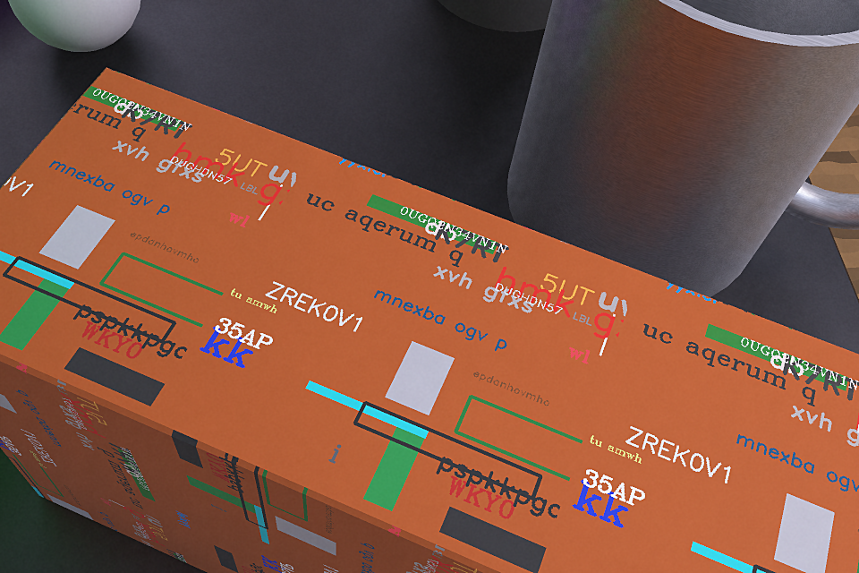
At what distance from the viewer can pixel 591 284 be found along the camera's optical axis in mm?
158

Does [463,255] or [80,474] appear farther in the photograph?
[80,474]

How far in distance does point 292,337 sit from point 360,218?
0.087 ft

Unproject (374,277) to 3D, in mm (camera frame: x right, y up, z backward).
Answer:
(-9, 1, -155)

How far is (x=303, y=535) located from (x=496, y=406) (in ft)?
0.13

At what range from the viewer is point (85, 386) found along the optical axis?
0.14 metres

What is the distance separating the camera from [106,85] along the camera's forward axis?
0.17 metres

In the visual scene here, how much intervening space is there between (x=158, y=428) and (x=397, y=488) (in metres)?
0.04

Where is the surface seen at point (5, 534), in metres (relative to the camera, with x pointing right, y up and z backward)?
(-0.099, -0.058, -0.212)

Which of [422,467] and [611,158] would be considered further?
[611,158]

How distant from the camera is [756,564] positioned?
13.4 cm

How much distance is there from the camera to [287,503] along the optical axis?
0.14m

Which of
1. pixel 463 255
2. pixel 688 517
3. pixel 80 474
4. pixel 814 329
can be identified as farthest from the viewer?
pixel 814 329

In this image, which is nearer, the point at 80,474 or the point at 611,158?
the point at 80,474

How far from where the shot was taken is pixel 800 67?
0.18 m

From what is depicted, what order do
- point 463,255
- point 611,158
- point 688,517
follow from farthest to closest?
point 611,158 → point 463,255 → point 688,517

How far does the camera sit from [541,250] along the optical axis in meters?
0.16

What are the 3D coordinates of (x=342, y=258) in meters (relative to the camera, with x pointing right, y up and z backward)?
(-0.015, 0.005, -0.156)

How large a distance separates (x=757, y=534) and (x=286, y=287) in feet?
0.27

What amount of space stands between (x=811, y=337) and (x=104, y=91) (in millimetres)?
136

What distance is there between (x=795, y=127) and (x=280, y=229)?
0.12 metres

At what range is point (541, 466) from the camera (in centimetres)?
13.9

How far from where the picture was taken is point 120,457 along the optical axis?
0.522 ft
